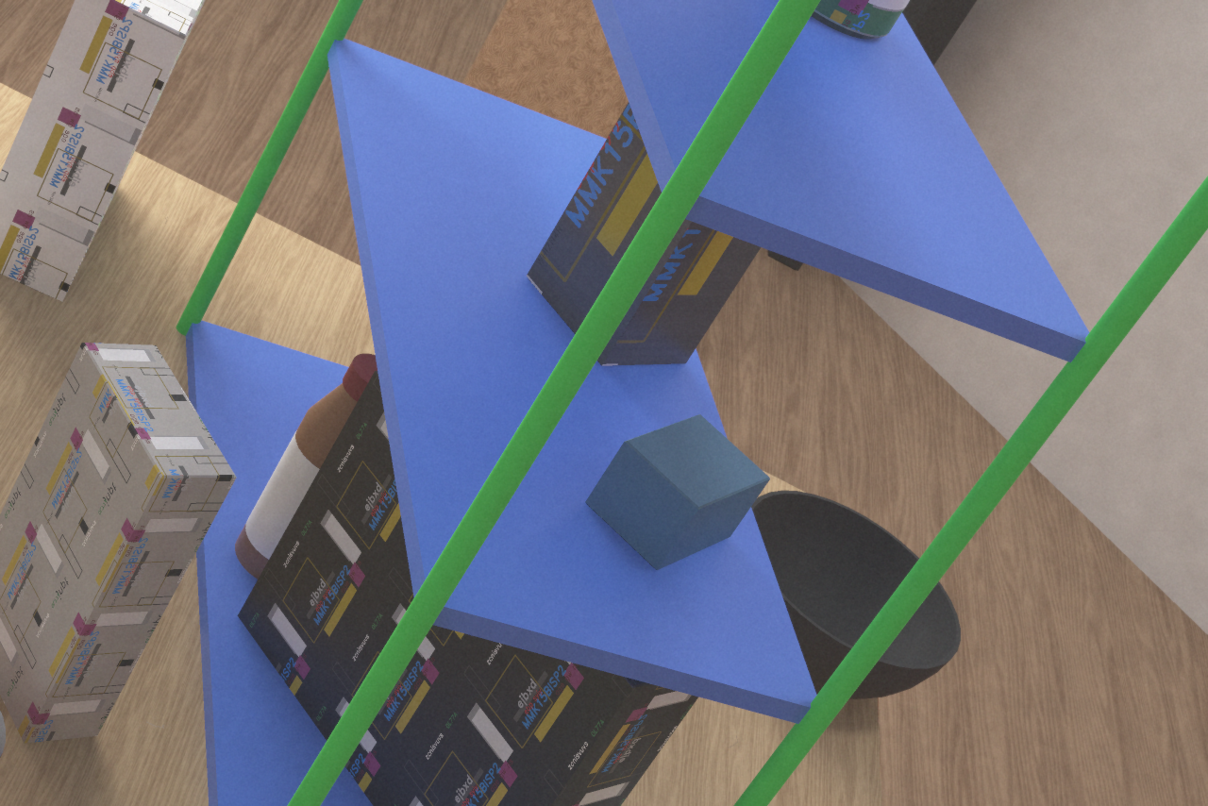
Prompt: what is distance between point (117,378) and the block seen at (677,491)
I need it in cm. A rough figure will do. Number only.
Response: 25

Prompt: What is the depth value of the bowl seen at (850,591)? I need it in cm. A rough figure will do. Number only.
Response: 148

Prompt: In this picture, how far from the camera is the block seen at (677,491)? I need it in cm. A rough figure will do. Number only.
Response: 99

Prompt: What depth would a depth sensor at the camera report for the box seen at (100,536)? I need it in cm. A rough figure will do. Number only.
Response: 100

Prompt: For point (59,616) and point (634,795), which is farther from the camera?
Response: point (634,795)

